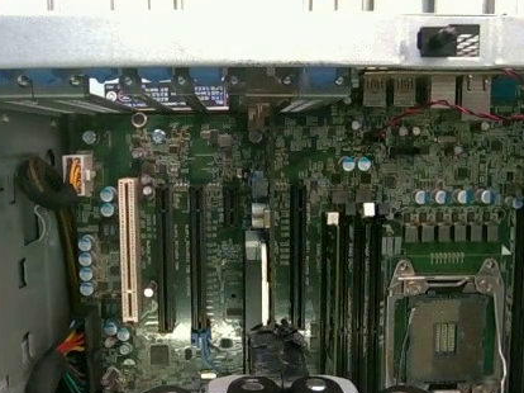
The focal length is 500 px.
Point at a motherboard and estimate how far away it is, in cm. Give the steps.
Location: (346, 227)
Edge pixels: (78, 234), (515, 237)
Size in the image = √((515 - 78)² + (237 - 234)²) = 437 px
Real size ≈ 27.3 cm
Depth = focal length · real size / size in the image = 500 · 27.3 / 437 = 31.2 cm
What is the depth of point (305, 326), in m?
0.313
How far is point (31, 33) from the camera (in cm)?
14.8
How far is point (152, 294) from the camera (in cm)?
29.9
